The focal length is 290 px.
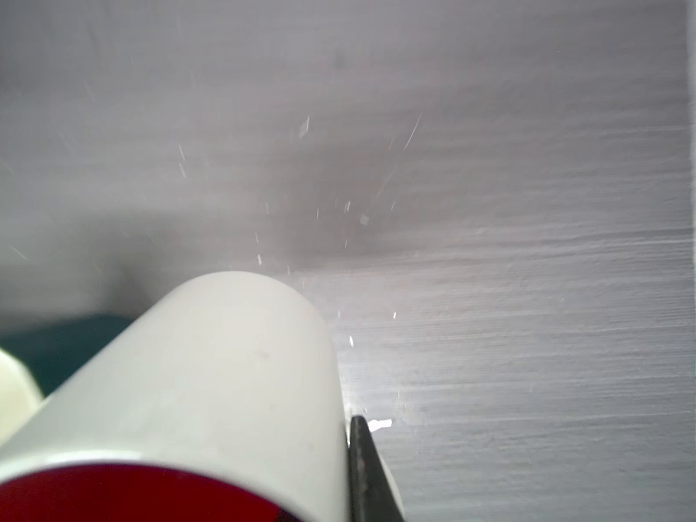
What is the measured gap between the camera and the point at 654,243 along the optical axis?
0.25 metres

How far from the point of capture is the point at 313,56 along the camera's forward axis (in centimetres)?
25.2

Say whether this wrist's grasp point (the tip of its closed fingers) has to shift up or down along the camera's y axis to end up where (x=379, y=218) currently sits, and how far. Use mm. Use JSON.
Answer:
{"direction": "up", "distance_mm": 86}

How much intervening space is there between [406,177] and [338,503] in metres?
0.23

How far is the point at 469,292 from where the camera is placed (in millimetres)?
252

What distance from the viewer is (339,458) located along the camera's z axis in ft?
0.23

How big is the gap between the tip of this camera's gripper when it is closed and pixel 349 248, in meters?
0.17

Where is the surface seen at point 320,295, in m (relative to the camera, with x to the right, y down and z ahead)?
(-0.025, 0.028, 0.252)

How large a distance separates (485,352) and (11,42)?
0.48m

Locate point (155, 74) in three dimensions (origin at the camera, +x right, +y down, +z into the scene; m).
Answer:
(-0.167, -0.151, 0.250)

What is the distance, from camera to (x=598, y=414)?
0.25m

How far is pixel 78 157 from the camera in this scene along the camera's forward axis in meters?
0.25

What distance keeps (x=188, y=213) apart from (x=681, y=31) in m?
0.44

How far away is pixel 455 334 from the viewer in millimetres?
252

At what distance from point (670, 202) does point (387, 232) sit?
23.7 centimetres

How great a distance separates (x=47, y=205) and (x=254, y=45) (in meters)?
0.22

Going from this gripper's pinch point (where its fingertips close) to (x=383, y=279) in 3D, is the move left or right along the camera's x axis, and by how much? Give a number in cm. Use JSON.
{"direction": "right", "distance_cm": 2.7}

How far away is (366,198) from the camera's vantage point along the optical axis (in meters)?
0.25

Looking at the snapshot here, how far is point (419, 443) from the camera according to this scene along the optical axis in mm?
252

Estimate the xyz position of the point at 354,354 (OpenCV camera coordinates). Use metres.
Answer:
(0.005, 0.076, 0.253)

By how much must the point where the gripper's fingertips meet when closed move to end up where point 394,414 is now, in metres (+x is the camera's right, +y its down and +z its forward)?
(0.037, 0.072, 0.158)

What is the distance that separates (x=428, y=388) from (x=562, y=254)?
0.511 ft
